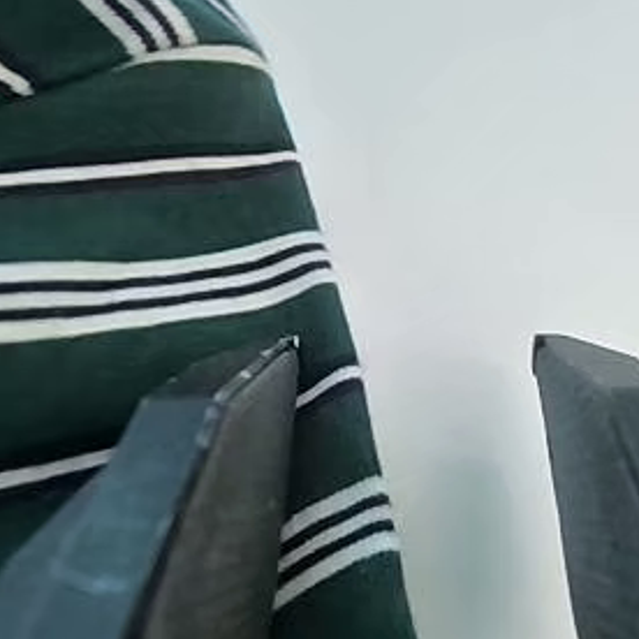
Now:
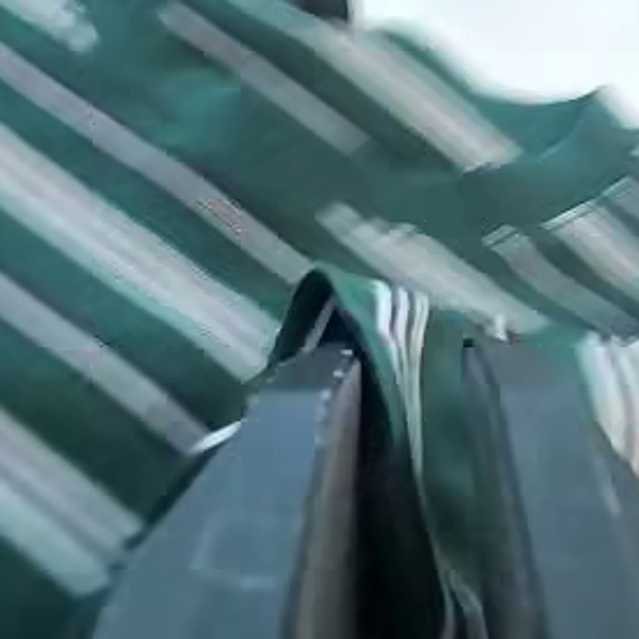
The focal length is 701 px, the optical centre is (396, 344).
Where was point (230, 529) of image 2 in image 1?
on the gripper
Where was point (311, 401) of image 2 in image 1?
on the gripper
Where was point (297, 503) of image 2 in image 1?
on the gripper
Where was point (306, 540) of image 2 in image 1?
on the gripper
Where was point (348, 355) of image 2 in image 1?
on the gripper
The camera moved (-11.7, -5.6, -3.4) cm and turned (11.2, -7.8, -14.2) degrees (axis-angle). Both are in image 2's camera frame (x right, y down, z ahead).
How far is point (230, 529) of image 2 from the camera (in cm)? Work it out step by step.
In image 1: it moves with the camera, so can't triangulate
Estimated depth: about 6.4 cm
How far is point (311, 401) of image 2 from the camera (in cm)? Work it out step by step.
In image 1: it moves with the camera, so can't triangulate
Estimated depth: about 8.1 cm
